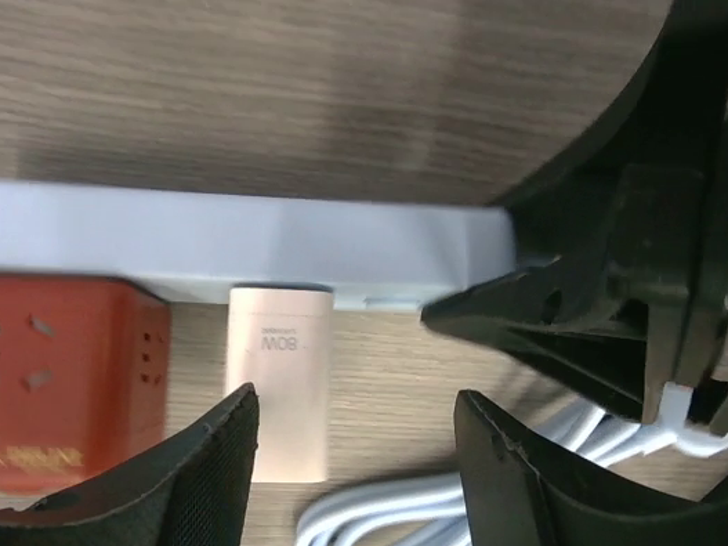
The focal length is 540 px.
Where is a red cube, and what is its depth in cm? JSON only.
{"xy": [42, 383], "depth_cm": 13.7}
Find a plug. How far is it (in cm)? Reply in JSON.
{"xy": [282, 375], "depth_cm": 15.4}
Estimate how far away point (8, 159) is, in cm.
18.2
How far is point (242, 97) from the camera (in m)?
0.182
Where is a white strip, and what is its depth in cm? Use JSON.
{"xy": [221, 237], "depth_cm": 15.5}
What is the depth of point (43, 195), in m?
0.148
